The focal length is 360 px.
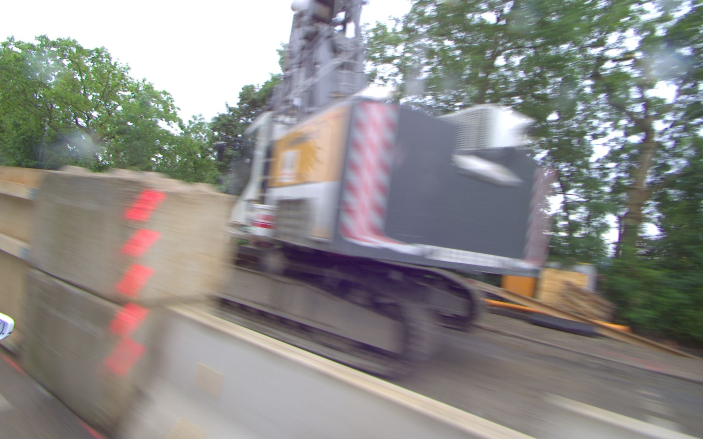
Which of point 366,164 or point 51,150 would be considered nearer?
point 366,164

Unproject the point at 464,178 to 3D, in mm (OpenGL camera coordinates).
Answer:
(1143, 503, -3710)

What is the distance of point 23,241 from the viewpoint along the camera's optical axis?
3186 millimetres

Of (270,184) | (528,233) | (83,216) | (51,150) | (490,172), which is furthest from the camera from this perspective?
(51,150)

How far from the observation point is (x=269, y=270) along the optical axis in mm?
5006

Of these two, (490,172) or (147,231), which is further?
(490,172)

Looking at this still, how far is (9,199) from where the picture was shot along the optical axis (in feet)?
12.0

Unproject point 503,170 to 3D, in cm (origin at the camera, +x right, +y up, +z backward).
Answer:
(176, 66, -421)

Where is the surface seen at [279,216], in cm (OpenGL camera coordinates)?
(-94, 16, -465)

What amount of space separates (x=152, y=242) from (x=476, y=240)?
2993 millimetres

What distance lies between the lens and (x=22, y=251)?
10.4 feet

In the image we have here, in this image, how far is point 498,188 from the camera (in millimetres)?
3961

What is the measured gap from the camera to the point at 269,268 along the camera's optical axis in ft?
17.0

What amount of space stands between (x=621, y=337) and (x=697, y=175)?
16.0 feet

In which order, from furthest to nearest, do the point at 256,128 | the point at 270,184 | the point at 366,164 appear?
the point at 256,128, the point at 270,184, the point at 366,164

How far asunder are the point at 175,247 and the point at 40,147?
36.8 metres

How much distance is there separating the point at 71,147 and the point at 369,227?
3534 cm

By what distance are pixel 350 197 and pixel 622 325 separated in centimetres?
815

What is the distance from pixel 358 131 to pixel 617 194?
16913mm

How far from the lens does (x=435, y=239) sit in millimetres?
3532

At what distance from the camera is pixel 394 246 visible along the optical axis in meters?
3.32

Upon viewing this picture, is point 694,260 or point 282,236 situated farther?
point 694,260

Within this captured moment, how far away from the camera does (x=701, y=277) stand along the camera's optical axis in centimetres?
865
